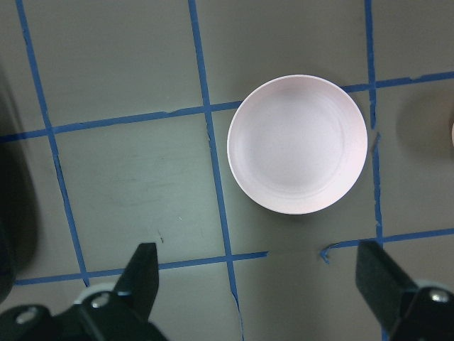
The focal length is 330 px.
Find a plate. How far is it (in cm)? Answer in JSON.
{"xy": [299, 144], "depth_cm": 48.8}
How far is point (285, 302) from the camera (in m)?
0.54
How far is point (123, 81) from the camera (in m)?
0.48
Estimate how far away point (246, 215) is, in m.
0.52
